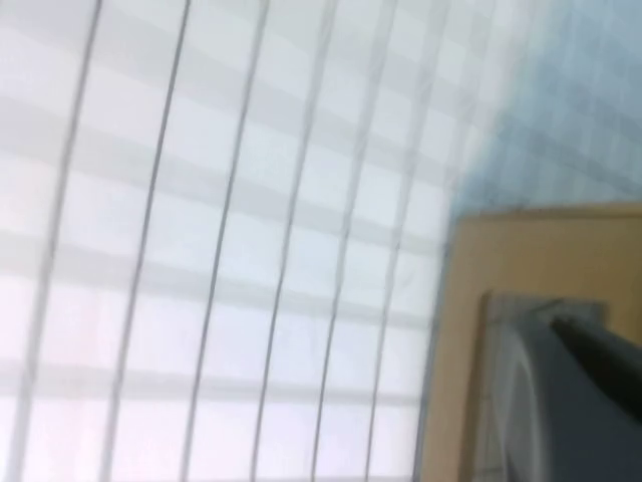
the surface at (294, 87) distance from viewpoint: 14.6 in
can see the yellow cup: no
